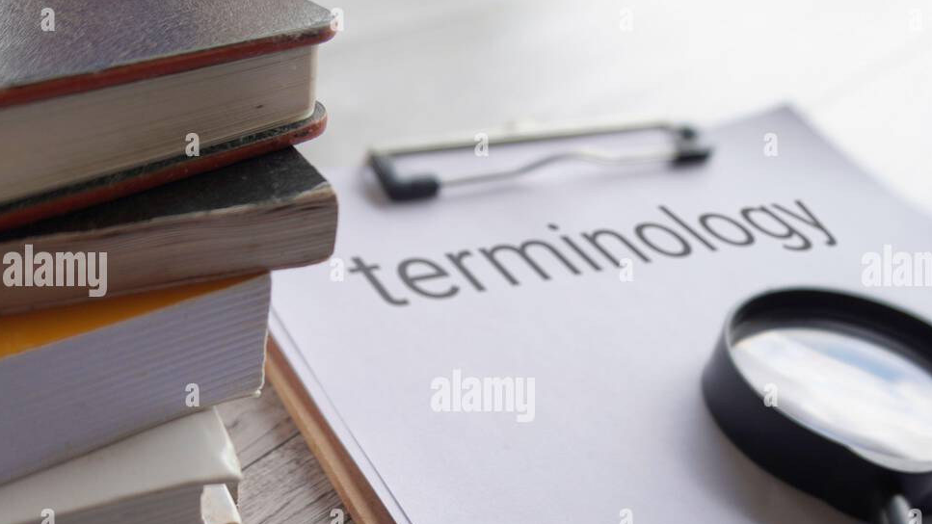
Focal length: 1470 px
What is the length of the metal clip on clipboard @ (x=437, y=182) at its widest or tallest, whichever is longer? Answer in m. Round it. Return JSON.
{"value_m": 0.11}
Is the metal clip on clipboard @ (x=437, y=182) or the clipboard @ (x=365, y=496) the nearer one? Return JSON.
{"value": "clipboard"}
